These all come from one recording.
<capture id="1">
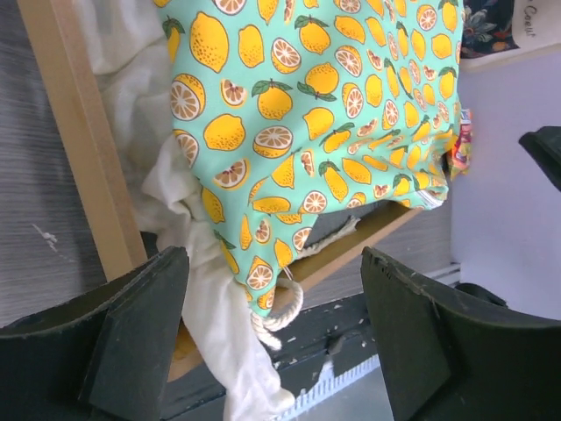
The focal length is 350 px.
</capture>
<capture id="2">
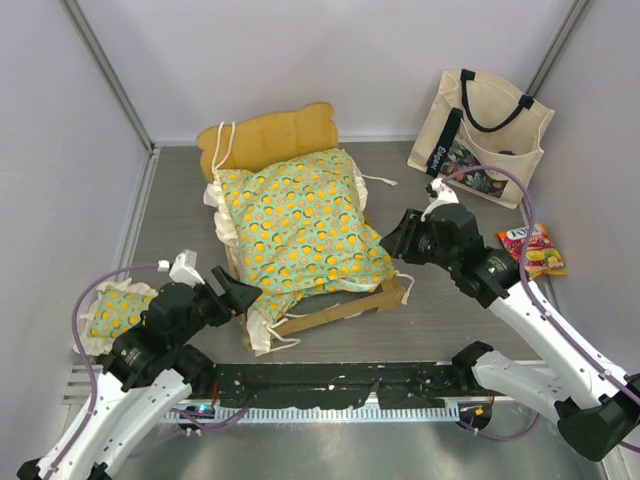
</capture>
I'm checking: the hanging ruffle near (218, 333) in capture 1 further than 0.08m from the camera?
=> yes
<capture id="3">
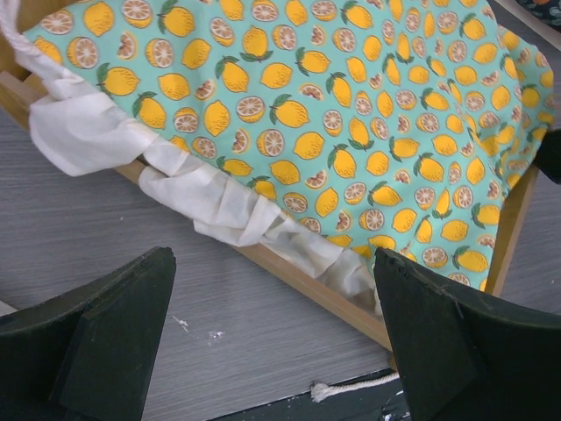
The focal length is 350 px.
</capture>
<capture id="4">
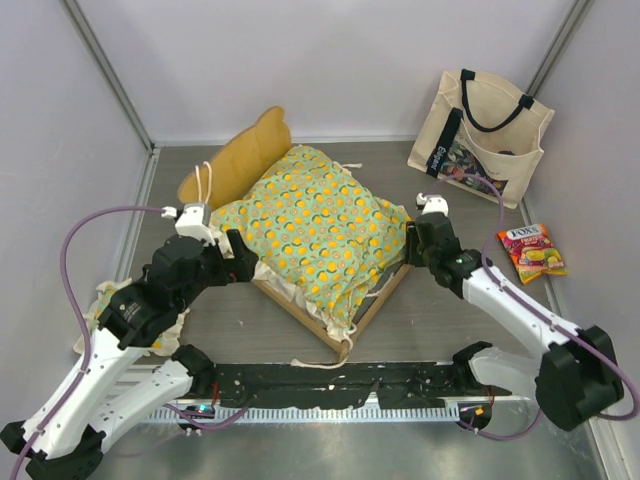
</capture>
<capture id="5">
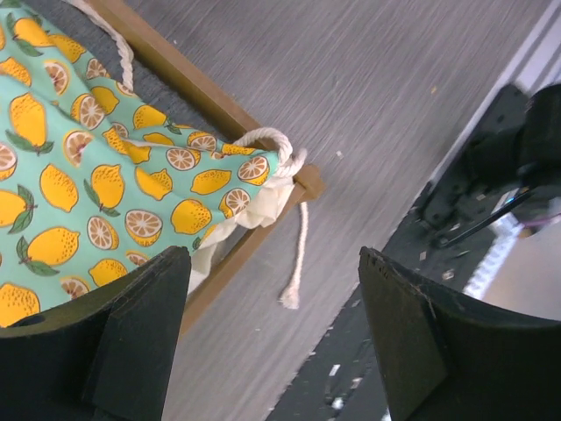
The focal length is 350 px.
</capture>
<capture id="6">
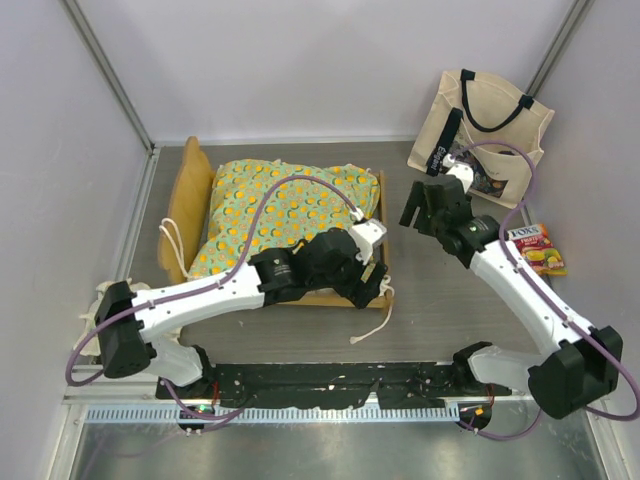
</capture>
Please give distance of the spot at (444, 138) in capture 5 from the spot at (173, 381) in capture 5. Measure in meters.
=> 0.375
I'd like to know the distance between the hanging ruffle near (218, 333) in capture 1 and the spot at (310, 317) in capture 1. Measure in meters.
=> 0.272
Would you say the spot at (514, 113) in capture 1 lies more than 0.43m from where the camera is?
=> yes
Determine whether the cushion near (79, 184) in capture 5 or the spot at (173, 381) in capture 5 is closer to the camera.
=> cushion near (79, 184) in capture 5
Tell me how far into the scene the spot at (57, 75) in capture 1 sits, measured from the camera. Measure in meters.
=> 0.166
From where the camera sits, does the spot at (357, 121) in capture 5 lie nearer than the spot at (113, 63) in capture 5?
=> no
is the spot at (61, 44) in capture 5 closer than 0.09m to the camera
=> no
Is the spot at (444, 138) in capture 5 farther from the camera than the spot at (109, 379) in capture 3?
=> yes
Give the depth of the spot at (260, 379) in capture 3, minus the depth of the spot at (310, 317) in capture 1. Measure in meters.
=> -0.060
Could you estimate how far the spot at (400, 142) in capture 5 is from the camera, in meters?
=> 0.370
